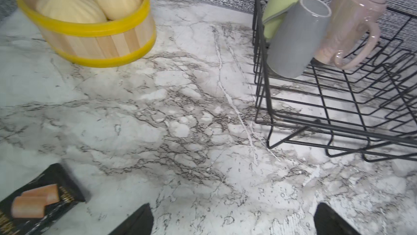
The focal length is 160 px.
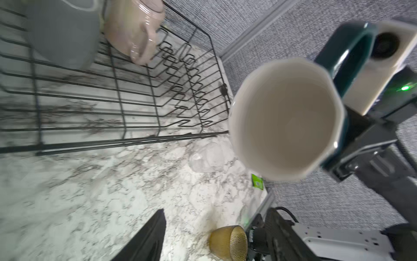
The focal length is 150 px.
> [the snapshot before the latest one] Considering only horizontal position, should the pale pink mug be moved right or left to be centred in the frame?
left
